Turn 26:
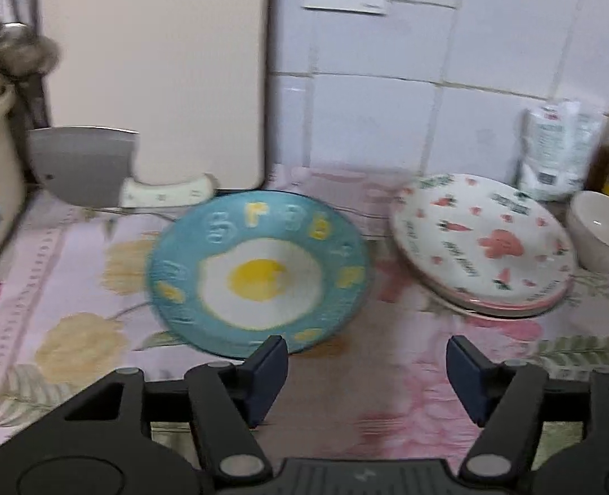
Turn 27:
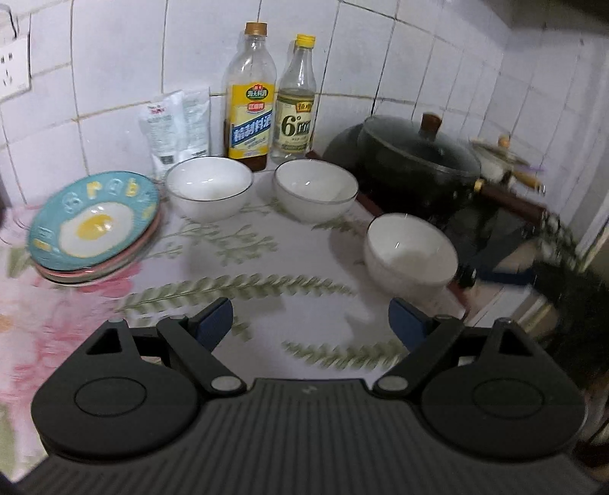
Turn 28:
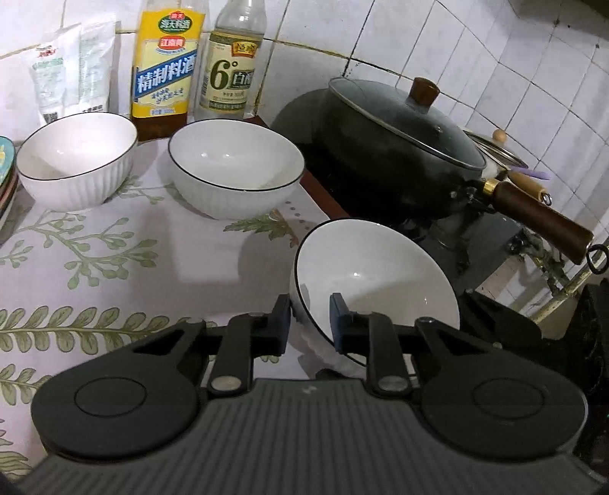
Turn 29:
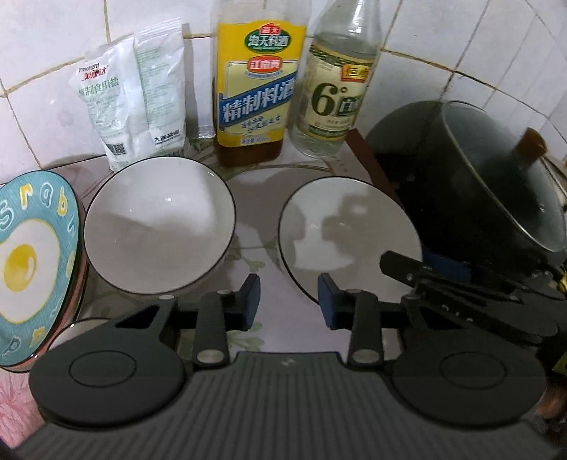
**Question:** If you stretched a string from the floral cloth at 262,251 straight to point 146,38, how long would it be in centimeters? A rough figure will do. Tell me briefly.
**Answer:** Straight-line distance, the floral cloth at 262,251 to point 146,38: 23 cm.

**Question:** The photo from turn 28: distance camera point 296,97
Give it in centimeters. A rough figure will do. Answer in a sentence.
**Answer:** The image puts point 296,97 at a depth of 45 cm.

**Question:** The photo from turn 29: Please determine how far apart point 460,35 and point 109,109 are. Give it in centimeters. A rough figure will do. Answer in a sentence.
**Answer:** Measured in 3D, the distance from point 460,35 to point 109,109 is 45 cm.

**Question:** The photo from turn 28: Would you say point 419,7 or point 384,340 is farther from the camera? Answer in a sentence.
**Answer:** Between point 384,340 and point 419,7, the one that lies farther from the camera is point 419,7.

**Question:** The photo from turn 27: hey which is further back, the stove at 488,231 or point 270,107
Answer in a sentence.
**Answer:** Checking the stove at 488,231 against point 270,107, the farther from the camera turns out to be the stove at 488,231.

